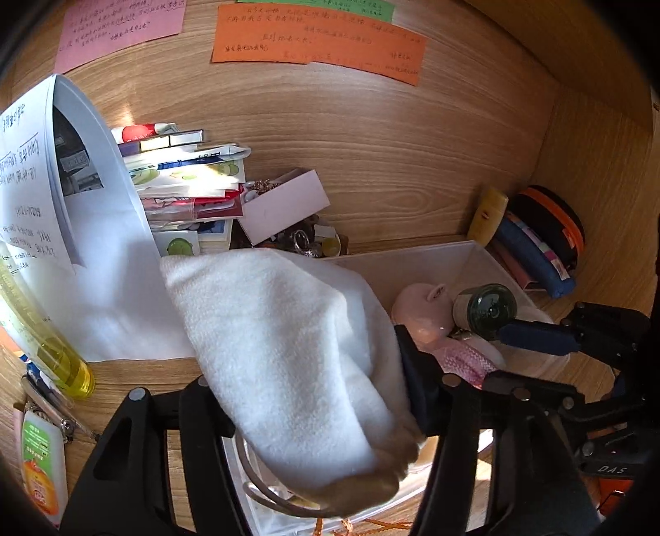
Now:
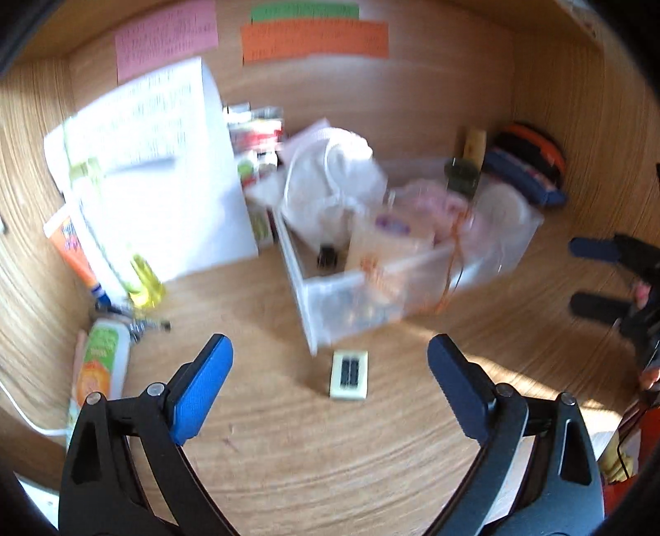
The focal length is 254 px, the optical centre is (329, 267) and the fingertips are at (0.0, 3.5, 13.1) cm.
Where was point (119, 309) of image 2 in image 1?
[49, 389]
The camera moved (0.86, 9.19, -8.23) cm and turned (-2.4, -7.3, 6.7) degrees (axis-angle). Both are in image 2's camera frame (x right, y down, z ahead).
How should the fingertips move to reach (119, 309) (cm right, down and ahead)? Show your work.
Match in image 1: (49, 389)
Lens distortion: too large to triangulate
Depth by eye ≈ 21.4 cm
Right of the camera ≈ -24.1 cm
Down from the camera ≈ 4.8 cm
Offset = (right, down, depth) - fingertips = (-24.1, 4.8, 21.4) - (0.0, 3.5, 13.1) = (-24.1, 1.3, 8.3) cm
Would closing now pinch that exact spot? no
